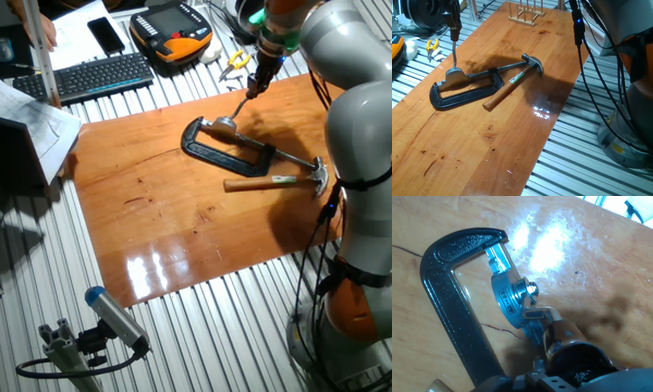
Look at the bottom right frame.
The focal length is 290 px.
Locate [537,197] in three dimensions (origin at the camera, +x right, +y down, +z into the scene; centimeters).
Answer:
(2.2, -13.9, 42.7)

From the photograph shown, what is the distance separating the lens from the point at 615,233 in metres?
0.424

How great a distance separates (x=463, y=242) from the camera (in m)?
0.393

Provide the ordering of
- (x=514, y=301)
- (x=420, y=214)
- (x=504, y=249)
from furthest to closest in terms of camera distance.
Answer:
(x=420, y=214), (x=504, y=249), (x=514, y=301)

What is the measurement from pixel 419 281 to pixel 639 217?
0.334m

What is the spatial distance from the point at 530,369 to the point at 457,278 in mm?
174

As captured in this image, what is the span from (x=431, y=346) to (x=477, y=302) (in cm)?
9.7

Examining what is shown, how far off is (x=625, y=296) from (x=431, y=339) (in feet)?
0.965

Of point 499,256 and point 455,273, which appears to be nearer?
point 499,256

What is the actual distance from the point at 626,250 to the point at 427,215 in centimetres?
29.3

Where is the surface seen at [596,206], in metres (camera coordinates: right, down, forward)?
(0.105, -0.124, 0.424)

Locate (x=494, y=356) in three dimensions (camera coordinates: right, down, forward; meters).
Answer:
(-0.037, 0.083, 0.391)

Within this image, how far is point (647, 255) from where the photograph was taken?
0.423m

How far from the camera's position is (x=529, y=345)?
1.439 ft

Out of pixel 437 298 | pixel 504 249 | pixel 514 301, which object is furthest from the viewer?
pixel 504 249

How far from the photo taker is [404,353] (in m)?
0.450

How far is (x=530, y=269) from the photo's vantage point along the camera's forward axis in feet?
1.419

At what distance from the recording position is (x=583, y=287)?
0.430 metres

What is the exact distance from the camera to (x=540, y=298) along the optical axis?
433mm

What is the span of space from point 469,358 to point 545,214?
228 mm

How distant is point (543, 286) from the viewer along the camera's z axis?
433mm

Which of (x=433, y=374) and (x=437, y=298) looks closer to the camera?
(x=437, y=298)

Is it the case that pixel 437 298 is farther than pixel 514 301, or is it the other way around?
pixel 437 298
